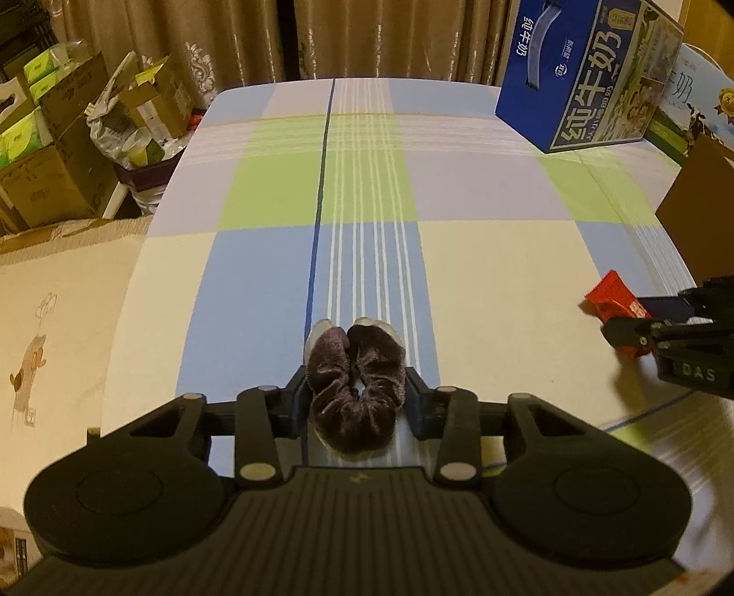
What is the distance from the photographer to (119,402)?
0.526ft

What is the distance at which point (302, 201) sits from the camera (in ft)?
0.825

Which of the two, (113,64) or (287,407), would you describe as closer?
(287,407)

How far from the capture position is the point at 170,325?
0.625 feet

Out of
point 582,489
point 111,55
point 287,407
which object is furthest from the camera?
point 111,55

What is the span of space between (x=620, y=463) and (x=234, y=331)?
19.0 cm

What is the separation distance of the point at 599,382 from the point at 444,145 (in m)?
0.247

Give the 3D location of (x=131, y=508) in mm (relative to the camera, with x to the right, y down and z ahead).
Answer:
(-40, 38, 41)

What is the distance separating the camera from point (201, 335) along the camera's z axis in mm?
188

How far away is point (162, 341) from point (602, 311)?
0.945ft

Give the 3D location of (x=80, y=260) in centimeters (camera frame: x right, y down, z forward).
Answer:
(-62.7, -7.0, 58.1)

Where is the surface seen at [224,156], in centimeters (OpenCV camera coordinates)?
(-12.6, -12.7, 28.8)

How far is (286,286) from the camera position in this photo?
208 millimetres

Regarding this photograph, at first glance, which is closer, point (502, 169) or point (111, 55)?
point (502, 169)

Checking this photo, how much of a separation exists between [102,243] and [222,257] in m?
0.619

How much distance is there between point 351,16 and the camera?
0.934 m

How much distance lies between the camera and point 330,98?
357 mm

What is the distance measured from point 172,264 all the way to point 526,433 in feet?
0.762

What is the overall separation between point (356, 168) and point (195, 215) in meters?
0.138

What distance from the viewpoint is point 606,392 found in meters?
0.167

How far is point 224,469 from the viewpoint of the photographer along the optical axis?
0.143 meters

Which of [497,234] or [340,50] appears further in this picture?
[340,50]

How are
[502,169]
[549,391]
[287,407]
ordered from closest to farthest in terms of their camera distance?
[287,407], [549,391], [502,169]
